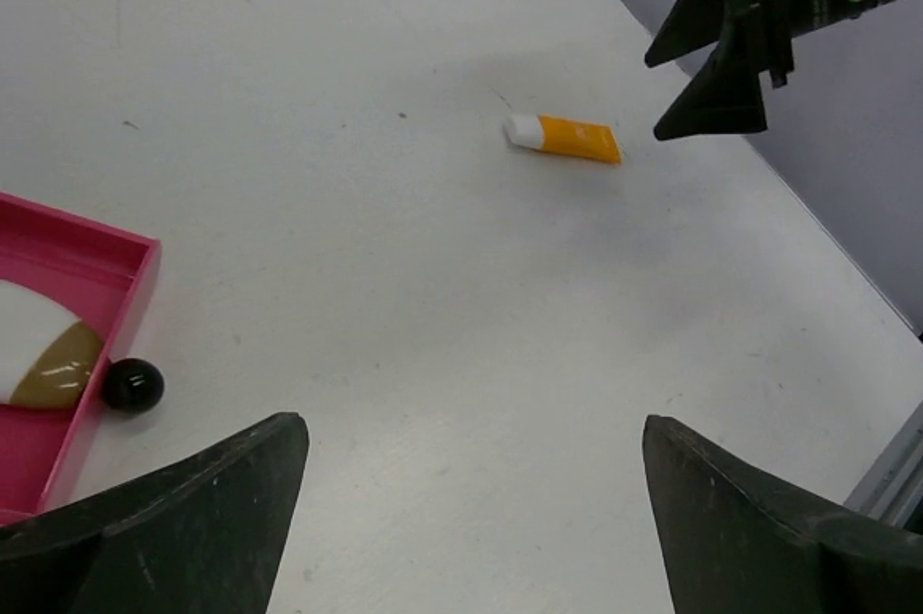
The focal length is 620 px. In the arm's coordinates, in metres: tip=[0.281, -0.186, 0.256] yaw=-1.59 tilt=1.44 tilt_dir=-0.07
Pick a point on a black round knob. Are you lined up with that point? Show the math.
Black round knob: pixel (133, 385)
Where the gripper would land if it went straight down: (324, 597)
Error right in the picture ≈ -0.117 m
Error up in the picture ≈ 0.090 m
Picture right, in the arm's axes = (cos(yaw), sin(yaw)) = (cos(-1.59), sin(-1.59)) = (-0.019, -1.000)
Picture up, in the arm's axes = (-sin(yaw), cos(yaw)) = (1.000, -0.019)
Move = error right × picture right + error up × picture up = -0.117 × (-0.019, -1.000) + 0.090 × (1.000, -0.019) = (0.092, 0.115) m
Target = tip + move = (0.281, -0.186) + (0.092, 0.115) = (0.373, -0.071) m
Distance to move = √(0.092² + 0.115²) = 0.147 m
Lined up (within 0.02 m)? 0.147 ≥ 0.02, so no
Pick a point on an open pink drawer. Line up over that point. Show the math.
Open pink drawer: pixel (109, 253)
Where the gripper would land if it went straight down: (324, 597)
Error right in the picture ≈ -0.154 m
Error up in the picture ≈ 0.177 m
Picture right, in the arm's axes = (cos(yaw), sin(yaw)) = (cos(-1.59), sin(-1.59)) = (-0.019, -1.000)
Picture up, in the arm's axes = (-sin(yaw), cos(yaw)) = (1.000, -0.019)
Move = error right × picture right + error up × picture up = -0.154 × (-0.019, -1.000) + 0.177 × (1.000, -0.019) = (0.180, 0.151) m
Target = tip + move = (0.281, -0.186) + (0.180, 0.151) = (0.461, -0.035) m
Distance to move = √(0.180² + 0.151²) = 0.235 m
Lined up already (within 0.02 m)? 0.235 ≥ 0.02, so no
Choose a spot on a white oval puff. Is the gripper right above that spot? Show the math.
White oval puff: pixel (24, 330)
Where the gripper would land if it went straight down: (324, 597)
Error right in the picture ≈ -0.171 m
Error up in the picture ≈ 0.108 m
Picture right, in the arm's axes = (cos(yaw), sin(yaw)) = (cos(-1.59), sin(-1.59)) = (-0.019, -1.000)
Picture up, in the arm's axes = (-sin(yaw), cos(yaw)) = (1.000, -0.019)
Move = error right × picture right + error up × picture up = -0.171 × (-0.019, -1.000) + 0.108 × (1.000, -0.019) = (0.111, 0.169) m
Target = tip + move = (0.281, -0.186) + (0.111, 0.169) = (0.392, -0.017) m
Distance to move = √(0.111² + 0.169²) = 0.202 m
Lined up (within 0.02 m)? 0.202 ≥ 0.02, so no
